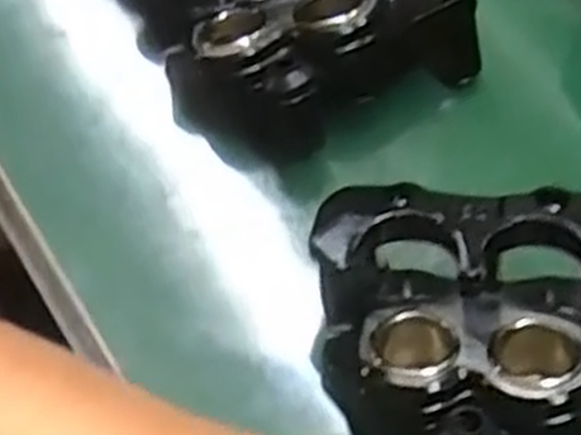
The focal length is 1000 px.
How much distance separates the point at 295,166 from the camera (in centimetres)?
35.9

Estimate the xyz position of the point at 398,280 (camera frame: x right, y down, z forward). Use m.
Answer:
(0.032, 0.019, 0.300)

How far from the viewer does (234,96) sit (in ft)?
1.058

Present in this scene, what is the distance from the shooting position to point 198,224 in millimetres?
1406

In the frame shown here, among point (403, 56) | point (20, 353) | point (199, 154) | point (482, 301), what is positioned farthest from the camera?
point (199, 154)

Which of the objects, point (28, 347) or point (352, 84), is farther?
point (352, 84)

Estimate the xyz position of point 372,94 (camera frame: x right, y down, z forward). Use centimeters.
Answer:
(2.8, -4.2, 34.1)

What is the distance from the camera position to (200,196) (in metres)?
1.386

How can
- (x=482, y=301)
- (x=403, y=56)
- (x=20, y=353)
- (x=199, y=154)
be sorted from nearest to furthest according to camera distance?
(x=20, y=353) < (x=482, y=301) < (x=403, y=56) < (x=199, y=154)

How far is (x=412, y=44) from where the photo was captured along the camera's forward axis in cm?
32.0

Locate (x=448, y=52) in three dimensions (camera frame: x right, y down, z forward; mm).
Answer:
(53, -55, 332)

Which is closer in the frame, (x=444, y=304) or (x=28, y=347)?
(x=28, y=347)

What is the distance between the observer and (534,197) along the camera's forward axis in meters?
0.269

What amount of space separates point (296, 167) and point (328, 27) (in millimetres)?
66

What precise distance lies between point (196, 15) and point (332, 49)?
56 millimetres

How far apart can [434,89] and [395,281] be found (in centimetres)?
8.4

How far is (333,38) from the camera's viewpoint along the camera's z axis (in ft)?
1.010

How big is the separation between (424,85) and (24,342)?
16.2cm

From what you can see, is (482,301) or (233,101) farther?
(233,101)

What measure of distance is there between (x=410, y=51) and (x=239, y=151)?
0.231 ft

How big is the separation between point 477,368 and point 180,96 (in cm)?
14.4

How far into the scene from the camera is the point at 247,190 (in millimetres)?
1363

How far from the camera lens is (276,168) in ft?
1.171
